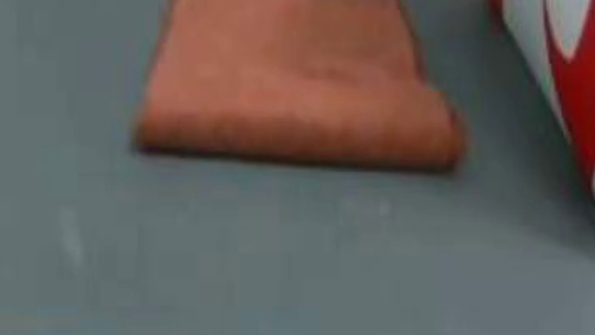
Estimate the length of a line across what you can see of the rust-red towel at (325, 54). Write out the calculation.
Real size: about 13.9 cm
Edges: (160, 40), (421, 63)
Size in pixels = sqrt((421 - 160)^2 + (63 - 40)^2) = 262 px
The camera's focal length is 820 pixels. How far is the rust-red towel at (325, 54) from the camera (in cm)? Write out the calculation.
Depth = focal length * real size / size in pixels = 820 * 13.9 / 262 = 43.5 cm
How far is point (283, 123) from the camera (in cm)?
36.8
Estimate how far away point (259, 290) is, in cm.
30.0
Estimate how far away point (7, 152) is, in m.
0.367
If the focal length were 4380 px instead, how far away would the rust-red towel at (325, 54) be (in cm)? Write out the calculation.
Depth = focal length * real size / size in pixels = 4380 * 13.9 / 262 = 232.4 cm
